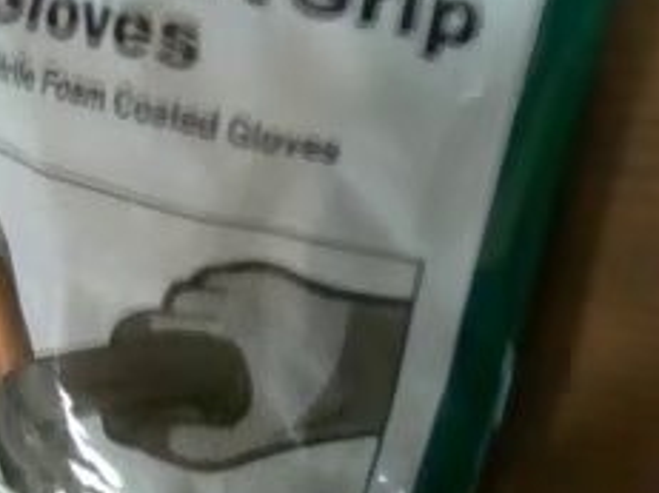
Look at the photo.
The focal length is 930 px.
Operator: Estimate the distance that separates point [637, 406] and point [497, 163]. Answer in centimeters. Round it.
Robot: 3 cm
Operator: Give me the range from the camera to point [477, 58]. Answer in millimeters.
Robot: 89 mm.
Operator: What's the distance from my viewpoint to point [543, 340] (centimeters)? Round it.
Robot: That's 9 cm.
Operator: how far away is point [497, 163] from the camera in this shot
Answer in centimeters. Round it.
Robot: 9 cm or so.
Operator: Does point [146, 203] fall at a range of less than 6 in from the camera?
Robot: Yes
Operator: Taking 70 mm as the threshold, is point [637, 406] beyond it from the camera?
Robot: Yes
